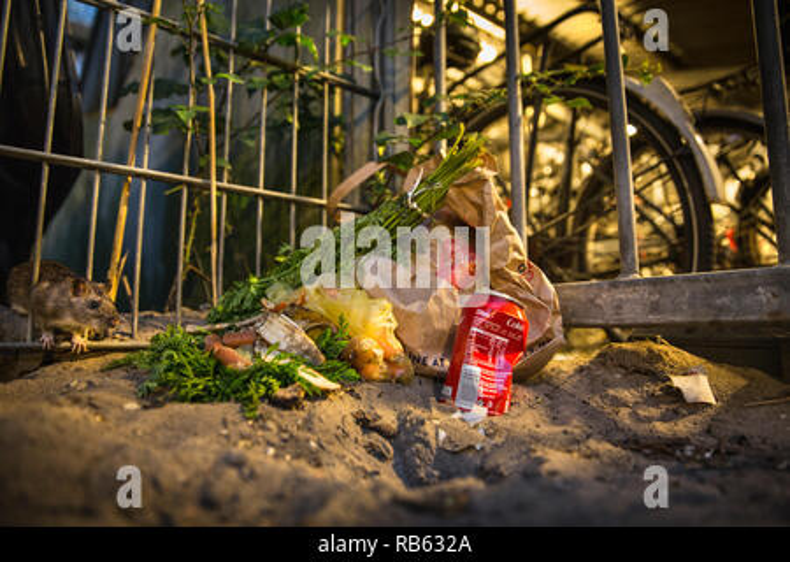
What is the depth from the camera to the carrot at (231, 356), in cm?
44.7
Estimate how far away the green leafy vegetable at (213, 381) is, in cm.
43.3
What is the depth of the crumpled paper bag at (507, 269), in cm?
54.4
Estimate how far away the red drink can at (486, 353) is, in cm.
50.1
